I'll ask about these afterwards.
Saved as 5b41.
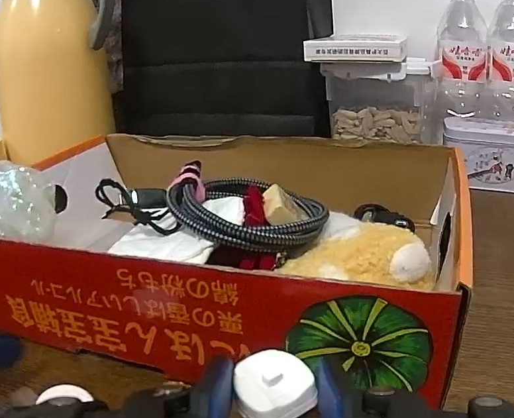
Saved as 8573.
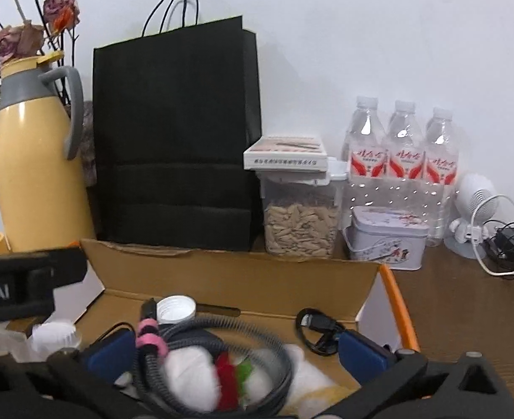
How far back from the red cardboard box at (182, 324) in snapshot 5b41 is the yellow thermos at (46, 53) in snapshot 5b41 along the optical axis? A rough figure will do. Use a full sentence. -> How much farther the yellow thermos at (46, 53) in snapshot 5b41 is than the red cardboard box at (182, 324) in snapshot 5b41 from the camera: 27 centimeters.
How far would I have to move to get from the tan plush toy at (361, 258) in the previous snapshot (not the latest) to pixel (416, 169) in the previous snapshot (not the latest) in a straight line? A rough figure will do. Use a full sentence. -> The distance from the tan plush toy at (361, 258) in the previous snapshot (not the latest) to pixel (416, 169) in the previous snapshot (not the latest) is 17 centimeters.
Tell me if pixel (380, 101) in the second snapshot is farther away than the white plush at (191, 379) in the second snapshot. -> yes
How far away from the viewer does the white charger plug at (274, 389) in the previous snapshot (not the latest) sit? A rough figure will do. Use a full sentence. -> The depth of the white charger plug at (274, 389) in the previous snapshot (not the latest) is 12 centimeters.
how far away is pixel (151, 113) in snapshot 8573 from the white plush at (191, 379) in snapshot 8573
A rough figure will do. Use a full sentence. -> The straight-line distance between the white plush at (191, 379) in snapshot 8573 and pixel (151, 113) in snapshot 8573 is 38 centimeters.
